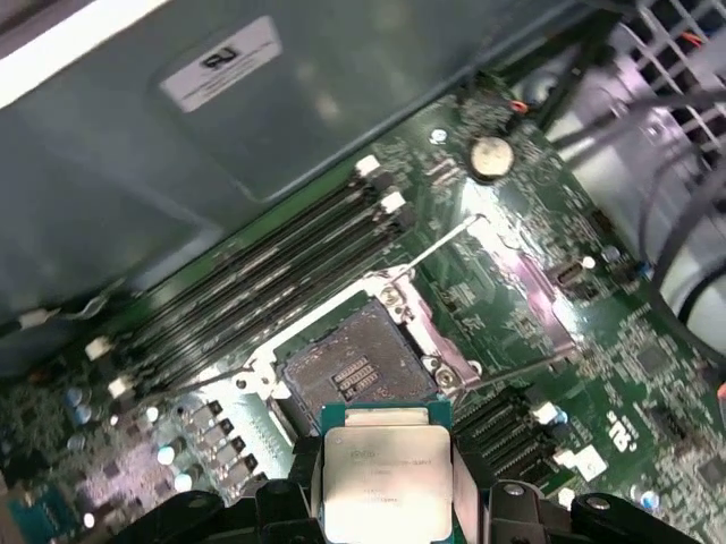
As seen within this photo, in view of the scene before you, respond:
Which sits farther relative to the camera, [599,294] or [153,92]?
[599,294]

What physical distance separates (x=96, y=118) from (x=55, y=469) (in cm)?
19.1

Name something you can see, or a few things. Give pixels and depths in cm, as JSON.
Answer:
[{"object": "cpu", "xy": [386, 482], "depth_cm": 14.9}]

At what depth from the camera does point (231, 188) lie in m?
0.179

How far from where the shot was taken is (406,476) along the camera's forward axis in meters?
0.149

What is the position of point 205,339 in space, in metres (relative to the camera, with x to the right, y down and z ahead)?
(-0.074, 0.030, 0.215)

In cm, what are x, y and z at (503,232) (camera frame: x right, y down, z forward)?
(6.9, -2.1, 21.8)

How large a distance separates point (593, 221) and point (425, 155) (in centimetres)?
8.7

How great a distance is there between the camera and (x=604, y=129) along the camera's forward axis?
9.28 inches

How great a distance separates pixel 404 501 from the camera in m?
0.148

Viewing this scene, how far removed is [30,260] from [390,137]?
0.158m

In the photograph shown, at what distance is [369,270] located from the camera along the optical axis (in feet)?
0.711

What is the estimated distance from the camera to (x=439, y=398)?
0.210m

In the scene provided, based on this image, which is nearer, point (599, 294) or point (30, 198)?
point (30, 198)

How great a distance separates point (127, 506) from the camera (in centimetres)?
21.0

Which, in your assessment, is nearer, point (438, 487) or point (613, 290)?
point (438, 487)

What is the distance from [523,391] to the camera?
19.5cm

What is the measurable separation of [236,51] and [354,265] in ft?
0.394
